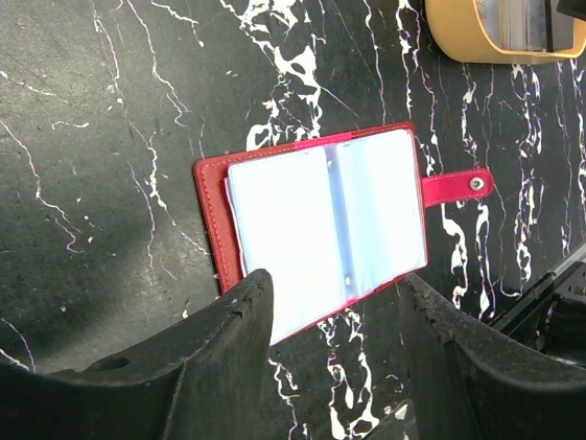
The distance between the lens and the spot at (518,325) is 408 mm.
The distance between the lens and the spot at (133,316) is 207 mm.
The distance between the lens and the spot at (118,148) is 199 mm.
